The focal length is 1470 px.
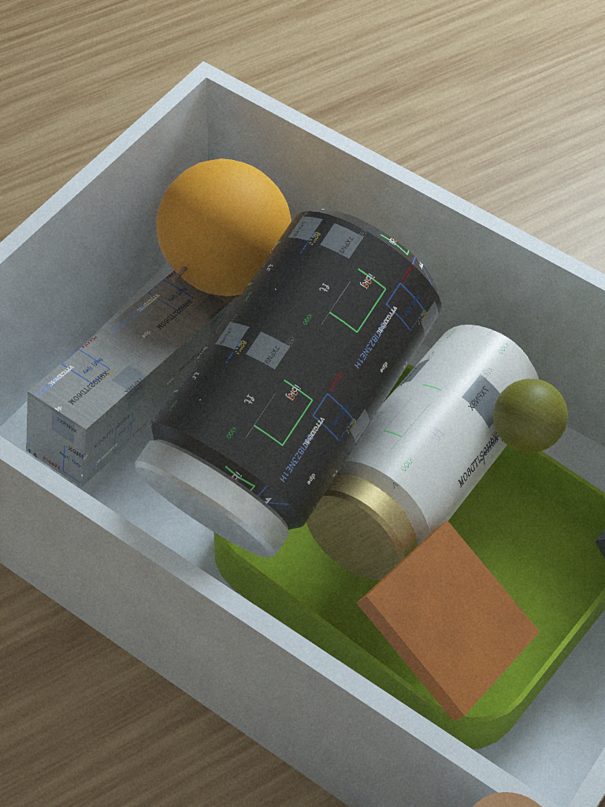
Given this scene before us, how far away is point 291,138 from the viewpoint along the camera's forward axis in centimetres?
79.2

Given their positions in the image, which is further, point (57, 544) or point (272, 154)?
point (272, 154)

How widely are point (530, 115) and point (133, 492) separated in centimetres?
38.2

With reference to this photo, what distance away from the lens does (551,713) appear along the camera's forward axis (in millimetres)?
722

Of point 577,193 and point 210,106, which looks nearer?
point 210,106

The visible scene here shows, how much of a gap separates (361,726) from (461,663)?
0.189 ft

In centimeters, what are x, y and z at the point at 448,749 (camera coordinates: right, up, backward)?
(5.8, -13.8, -58.7)

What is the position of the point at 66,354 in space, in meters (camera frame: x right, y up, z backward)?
(-0.133, 0.028, -0.828)

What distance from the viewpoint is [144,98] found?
0.959m

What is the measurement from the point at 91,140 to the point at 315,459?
381 millimetres

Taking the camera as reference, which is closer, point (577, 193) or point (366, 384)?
point (366, 384)

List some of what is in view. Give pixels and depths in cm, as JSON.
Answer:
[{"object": "box", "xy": [120, 378], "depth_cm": 72.4}, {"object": "jar", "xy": [291, 380], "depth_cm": 63.2}]

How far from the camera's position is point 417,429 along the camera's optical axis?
0.691 m

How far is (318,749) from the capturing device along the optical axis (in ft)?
2.184

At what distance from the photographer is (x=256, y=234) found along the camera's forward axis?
728 millimetres

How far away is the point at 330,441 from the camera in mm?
642

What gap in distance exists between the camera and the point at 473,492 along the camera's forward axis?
789 millimetres

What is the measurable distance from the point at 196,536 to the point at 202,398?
0.154 meters
